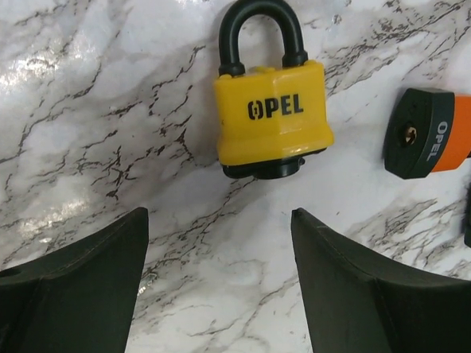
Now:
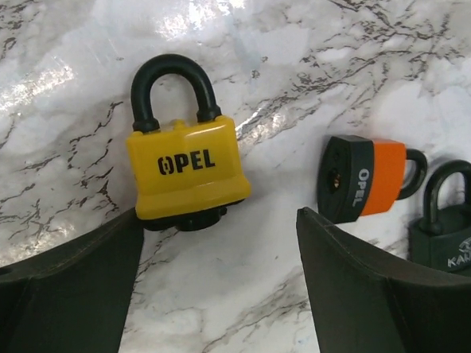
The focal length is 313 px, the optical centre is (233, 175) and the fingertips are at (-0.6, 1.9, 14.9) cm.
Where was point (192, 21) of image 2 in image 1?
out of view
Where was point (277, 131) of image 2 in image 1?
[352, 82]
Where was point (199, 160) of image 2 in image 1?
[289, 105]
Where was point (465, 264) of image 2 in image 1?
out of view
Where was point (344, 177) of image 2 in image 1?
[421, 130]
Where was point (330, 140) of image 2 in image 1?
[406, 92]
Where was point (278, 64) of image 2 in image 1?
[361, 9]
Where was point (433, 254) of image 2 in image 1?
out of view
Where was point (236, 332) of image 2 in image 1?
[292, 286]
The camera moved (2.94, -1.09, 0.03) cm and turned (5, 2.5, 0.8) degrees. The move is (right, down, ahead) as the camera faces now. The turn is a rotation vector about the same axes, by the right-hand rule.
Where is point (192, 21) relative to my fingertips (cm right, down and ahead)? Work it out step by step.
In image 1: out of view, so can't triangulate
Depth by eye ~ 13.1 cm
Right of the camera = (x - centre x) * depth / focal length = (192 - 233) * 13.1 / 313 = -1.7 cm
Down from the camera = (y - centre y) * depth / focal length = (21 - 175) * 13.1 / 313 = -6.4 cm
From the fingertips = (right, down, depth) - fingertips = (-1.7, -6.4, 13.1) - (-0.6, 1.9, 14.9) = (-1.1, -8.3, -1.8) cm
Between the fingers? no
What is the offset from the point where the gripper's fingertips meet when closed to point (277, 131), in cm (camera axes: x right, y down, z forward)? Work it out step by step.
In image 1: (352, 82)
Lens distortion: small
With the camera's turn undone = (352, 82) rotated by (-5, -2.5, -0.8) degrees = (333, 111)
Shift in x = 333 - 277 = 56 px
Pixels from centre = 333 - 233 = 100 px
Depth = (focal length * move right - pixels from centre * move ahead) / shift = (313 * 2.94 - 100 * 0.03) / 56 = (920.22 - 3) / 56 = 917.22 / 56 = 16.4 cm
Right of the camera = (x - centre x) * depth / focal length = (277 - 233) * 16.4 / 313 = 2.3 cm
Down from the camera = (y - centre y) * depth / focal length = (131 - 175) * 16.4 / 313 = -2.3 cm
From the fingertips = (right, down, depth) - fingertips = (2.3, -2.3, 16.4) - (-0.6, 1.9, 14.9) = (2.9, -4.2, 1.5) cm
Between the fingers? no
